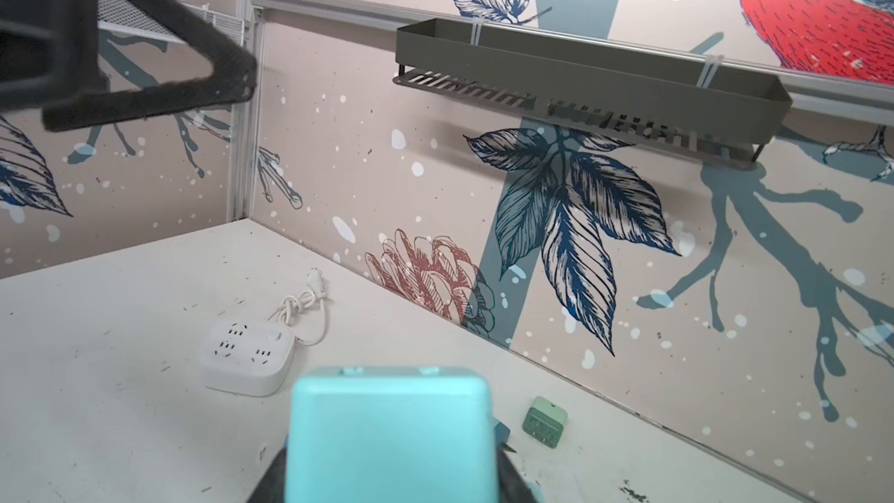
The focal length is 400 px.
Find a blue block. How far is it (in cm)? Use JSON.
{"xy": [391, 459], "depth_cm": 7.4}
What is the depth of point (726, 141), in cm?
38.1
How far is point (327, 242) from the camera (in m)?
0.834
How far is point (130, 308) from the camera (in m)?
0.538
